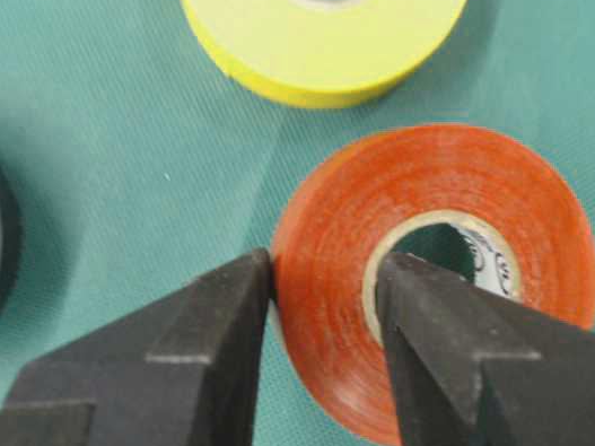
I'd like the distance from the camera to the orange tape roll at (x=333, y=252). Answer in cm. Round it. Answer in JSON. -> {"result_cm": 15}
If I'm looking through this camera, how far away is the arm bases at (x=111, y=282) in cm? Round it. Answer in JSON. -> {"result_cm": null}
